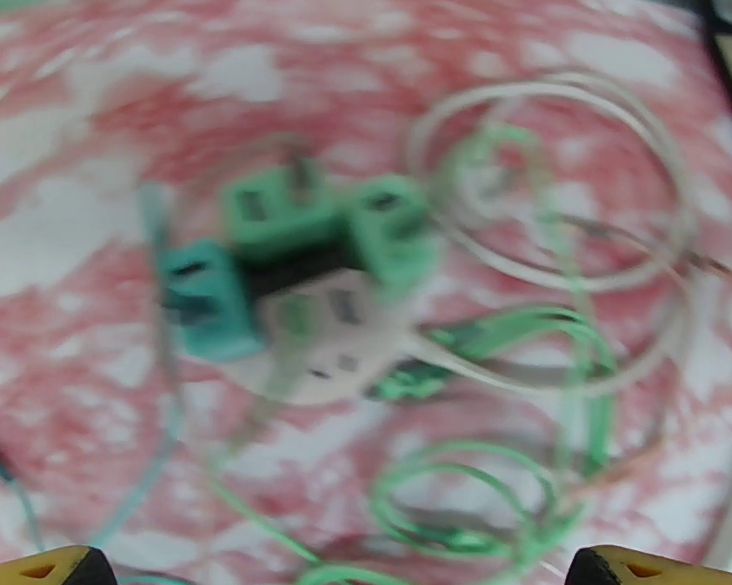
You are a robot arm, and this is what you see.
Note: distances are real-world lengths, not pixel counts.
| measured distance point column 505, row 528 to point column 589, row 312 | 11.8 centimetres. |
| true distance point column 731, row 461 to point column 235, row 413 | 27.8 centimetres. |
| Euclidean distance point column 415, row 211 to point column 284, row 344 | 6.8 centimetres. |
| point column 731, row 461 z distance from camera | 27.9 centimetres. |
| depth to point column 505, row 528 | 26.3 centimetres. |
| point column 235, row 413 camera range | 26.6 centimetres. |
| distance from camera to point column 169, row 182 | 29.0 centimetres. |
